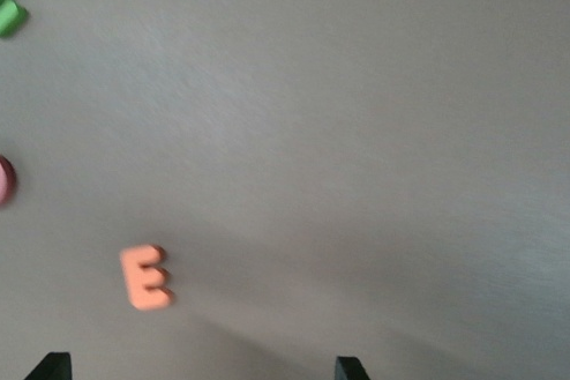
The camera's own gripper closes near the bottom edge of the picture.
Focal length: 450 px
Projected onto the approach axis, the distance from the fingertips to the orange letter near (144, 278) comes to 7.1cm.
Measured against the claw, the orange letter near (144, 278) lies left.
